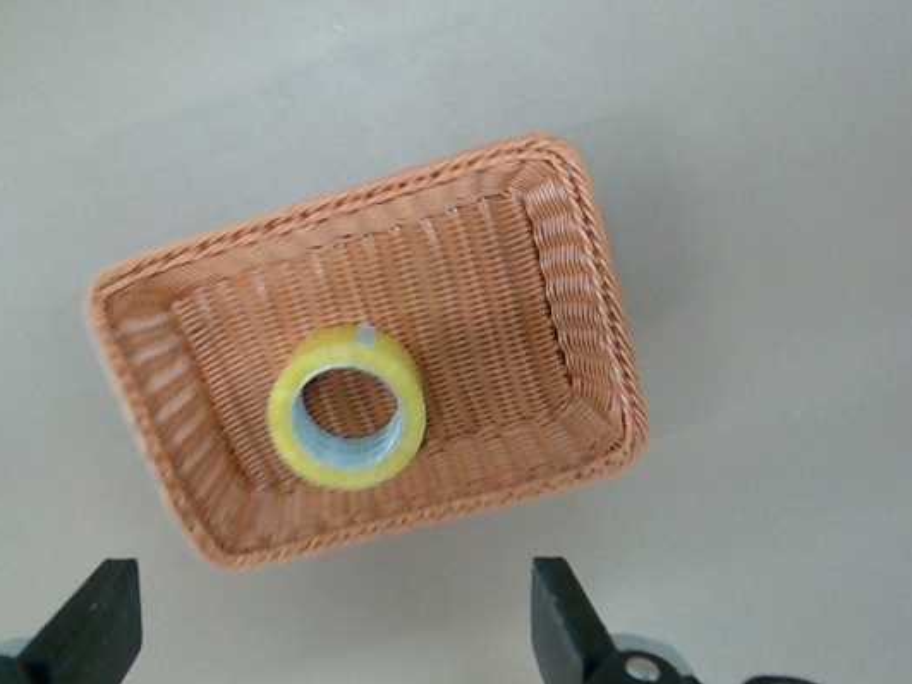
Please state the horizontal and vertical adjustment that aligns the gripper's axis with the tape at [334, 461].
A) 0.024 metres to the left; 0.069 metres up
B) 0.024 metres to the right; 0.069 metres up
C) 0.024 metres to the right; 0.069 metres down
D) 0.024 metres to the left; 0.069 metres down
D) 0.024 metres to the left; 0.069 metres down
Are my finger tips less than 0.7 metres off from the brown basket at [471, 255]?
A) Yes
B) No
A) Yes
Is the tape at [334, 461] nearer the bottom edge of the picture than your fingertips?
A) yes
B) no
B) no
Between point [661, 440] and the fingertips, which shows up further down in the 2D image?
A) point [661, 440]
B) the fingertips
B) the fingertips
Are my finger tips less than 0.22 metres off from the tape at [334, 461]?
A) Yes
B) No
B) No
